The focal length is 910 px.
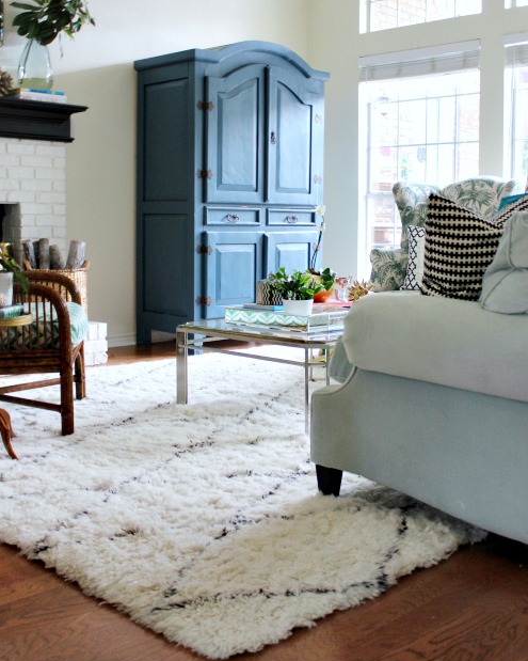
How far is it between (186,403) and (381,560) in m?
1.95

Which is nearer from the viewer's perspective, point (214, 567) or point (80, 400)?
point (214, 567)

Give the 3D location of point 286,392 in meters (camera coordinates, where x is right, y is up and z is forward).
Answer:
(0.11, -0.30, 4.36)

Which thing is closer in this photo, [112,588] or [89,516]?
[112,588]

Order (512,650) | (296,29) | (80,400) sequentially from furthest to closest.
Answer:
1. (296,29)
2. (80,400)
3. (512,650)

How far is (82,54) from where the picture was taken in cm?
567

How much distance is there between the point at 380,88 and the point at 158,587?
538cm

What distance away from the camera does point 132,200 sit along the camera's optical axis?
6.05m

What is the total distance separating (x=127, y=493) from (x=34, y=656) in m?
0.98

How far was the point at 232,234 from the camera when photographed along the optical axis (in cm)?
580

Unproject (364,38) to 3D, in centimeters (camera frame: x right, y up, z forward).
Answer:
(74, 214, 670)

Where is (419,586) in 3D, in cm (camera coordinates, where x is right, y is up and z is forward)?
(37, -60, 215)

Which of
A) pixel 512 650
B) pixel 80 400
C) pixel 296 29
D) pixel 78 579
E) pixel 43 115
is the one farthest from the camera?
pixel 296 29

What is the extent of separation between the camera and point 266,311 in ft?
12.9

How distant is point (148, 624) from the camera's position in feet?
6.37

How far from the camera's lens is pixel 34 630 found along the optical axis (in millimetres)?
1934

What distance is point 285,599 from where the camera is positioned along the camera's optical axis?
2.03 m

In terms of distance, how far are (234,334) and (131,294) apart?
248cm

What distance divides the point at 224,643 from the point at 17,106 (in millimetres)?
3973

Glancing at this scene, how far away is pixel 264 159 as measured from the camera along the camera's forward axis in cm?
598

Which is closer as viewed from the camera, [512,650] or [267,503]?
[512,650]

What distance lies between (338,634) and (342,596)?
0.52 feet

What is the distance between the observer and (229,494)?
2.78m
